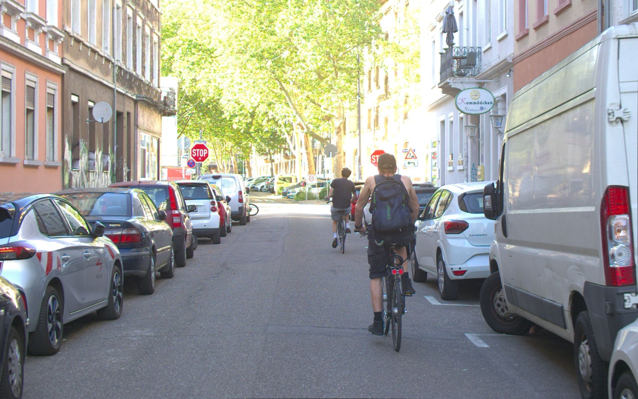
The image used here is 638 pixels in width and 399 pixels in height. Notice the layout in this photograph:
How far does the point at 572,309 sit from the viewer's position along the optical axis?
8.17 metres

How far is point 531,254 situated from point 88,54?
952 inches

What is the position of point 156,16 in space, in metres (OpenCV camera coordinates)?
(-6.50, -7.21, 46.10)

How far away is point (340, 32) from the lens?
72.6m

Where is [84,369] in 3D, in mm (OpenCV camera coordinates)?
(-1913, 1420, 9357)

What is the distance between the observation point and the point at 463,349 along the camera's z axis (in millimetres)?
10716

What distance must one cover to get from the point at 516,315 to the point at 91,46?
905 inches

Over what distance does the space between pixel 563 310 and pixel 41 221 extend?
181 inches

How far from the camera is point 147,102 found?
43.3 metres

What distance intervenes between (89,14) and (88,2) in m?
0.32

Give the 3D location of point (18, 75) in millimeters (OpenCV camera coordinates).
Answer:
(-6425, -2557, 24484)

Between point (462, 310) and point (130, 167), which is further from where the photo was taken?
point (130, 167)

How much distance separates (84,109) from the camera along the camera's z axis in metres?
32.4

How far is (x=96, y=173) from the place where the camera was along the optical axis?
33.4 meters

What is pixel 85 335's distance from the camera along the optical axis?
1162 cm

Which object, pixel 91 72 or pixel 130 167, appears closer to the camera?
pixel 91 72

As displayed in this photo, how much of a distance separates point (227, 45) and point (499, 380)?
67.9 m

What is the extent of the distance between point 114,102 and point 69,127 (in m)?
4.06

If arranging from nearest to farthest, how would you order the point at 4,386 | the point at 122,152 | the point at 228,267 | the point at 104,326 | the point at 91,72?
the point at 4,386, the point at 104,326, the point at 228,267, the point at 91,72, the point at 122,152

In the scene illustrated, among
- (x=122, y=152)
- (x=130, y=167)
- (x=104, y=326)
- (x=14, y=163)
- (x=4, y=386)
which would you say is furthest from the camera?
(x=130, y=167)

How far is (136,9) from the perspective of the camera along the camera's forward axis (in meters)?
40.8

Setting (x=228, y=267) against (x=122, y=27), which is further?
(x=122, y=27)

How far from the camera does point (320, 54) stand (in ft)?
234
